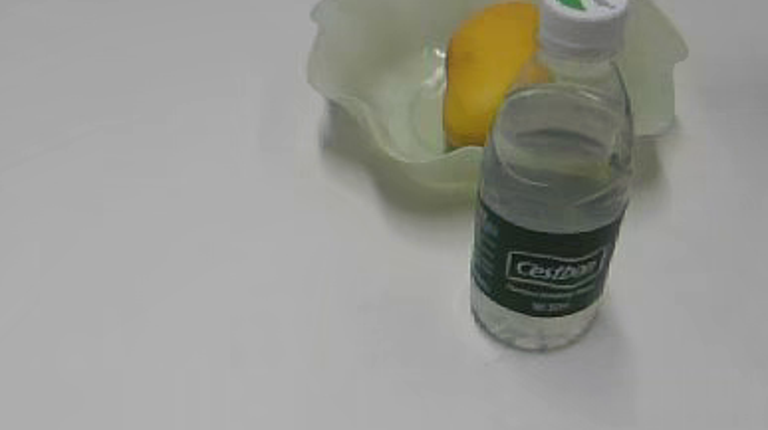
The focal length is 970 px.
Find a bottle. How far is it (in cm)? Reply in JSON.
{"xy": [558, 149], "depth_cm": 38.3}
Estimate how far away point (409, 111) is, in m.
0.589
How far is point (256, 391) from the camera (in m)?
0.444
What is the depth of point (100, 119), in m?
0.584
